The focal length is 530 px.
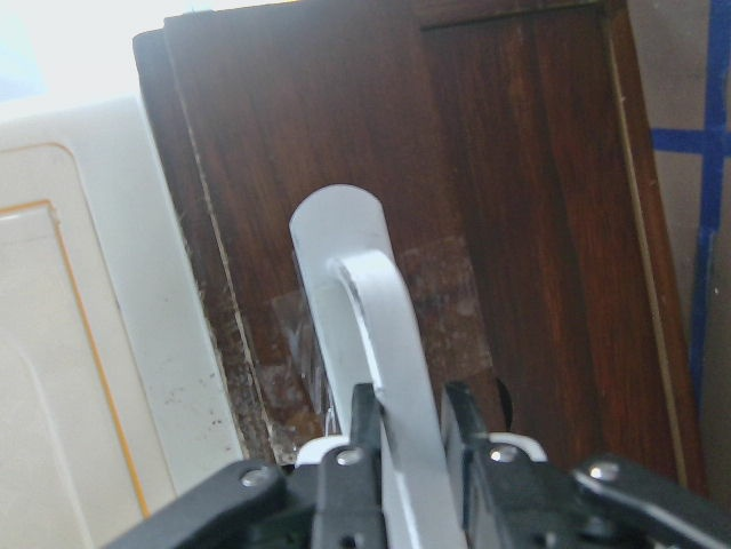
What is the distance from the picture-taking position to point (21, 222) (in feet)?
0.601

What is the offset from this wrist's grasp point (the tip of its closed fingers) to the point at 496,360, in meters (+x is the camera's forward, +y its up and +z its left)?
(0.068, 0.001, -0.040)

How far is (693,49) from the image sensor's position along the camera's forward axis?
0.209 metres

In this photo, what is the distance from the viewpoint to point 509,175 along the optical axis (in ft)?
0.733

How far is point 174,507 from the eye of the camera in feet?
0.308

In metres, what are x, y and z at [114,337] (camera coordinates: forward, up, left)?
(0.193, -0.024, 0.094)

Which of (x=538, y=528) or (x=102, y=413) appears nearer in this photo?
(x=538, y=528)

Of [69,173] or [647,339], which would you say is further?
[647,339]

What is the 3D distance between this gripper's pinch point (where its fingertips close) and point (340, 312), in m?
0.034

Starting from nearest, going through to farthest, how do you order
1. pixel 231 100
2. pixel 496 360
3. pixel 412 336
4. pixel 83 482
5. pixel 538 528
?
pixel 538 528 → pixel 412 336 → pixel 231 100 → pixel 83 482 → pixel 496 360

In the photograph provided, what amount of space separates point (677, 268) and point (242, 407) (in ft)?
0.653

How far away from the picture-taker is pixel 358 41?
0.174 metres

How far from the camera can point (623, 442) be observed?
0.245 metres

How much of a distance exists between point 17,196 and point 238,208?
0.255 feet

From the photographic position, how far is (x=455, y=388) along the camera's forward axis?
5.73 inches

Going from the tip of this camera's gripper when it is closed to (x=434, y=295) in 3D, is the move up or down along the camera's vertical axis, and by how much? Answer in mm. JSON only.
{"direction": "up", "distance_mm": 31}

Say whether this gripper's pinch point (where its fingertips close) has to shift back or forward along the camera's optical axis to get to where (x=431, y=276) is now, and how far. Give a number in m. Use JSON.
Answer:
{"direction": "forward", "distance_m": 0.019}

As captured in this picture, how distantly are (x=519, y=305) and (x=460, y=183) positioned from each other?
0.190 ft

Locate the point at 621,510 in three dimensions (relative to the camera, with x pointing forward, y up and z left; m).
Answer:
(0.096, -0.043, -0.045)

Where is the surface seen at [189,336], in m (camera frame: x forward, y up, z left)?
(0.199, -0.024, 0.069)

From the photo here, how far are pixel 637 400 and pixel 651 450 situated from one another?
0.025m

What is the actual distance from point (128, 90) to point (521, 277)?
16.8 centimetres

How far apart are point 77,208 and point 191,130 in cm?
5.1

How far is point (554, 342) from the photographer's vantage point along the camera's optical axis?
23.3 cm

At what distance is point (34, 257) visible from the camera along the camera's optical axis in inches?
7.28

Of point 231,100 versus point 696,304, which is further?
point 696,304

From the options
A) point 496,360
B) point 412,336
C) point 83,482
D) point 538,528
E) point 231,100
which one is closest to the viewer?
point 538,528
